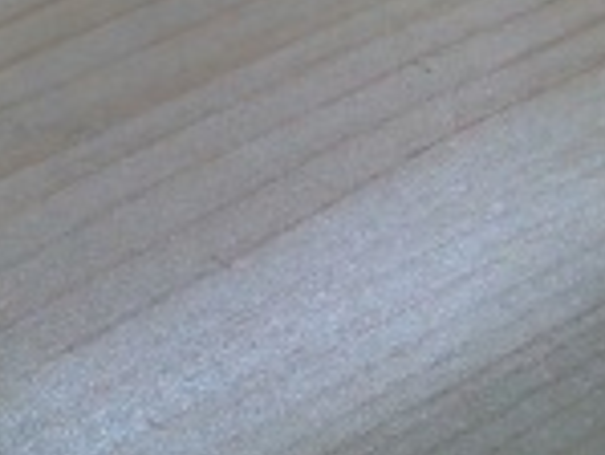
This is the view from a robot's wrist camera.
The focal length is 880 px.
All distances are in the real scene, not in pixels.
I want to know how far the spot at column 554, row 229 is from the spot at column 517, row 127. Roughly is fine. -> Approx. 2 centimeters
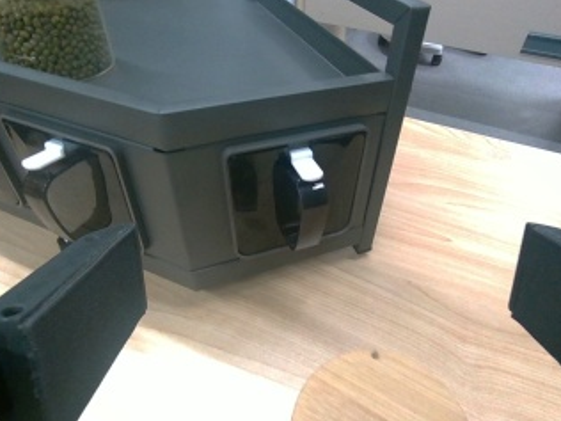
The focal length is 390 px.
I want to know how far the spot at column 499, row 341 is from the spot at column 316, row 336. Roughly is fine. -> Approx. 12 centimeters
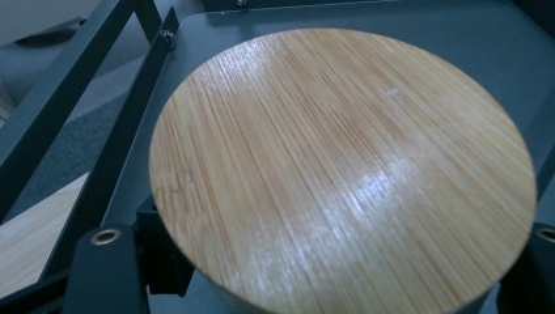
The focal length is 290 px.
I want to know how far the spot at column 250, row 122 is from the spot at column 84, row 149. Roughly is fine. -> Approx. 143 centimeters
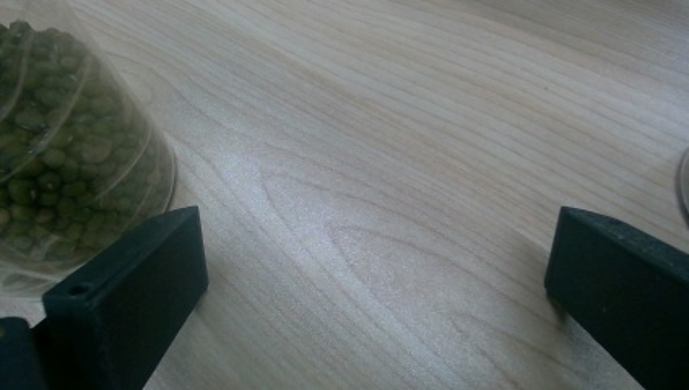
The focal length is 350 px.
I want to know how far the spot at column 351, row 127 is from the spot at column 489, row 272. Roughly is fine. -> Approx. 8 centimeters
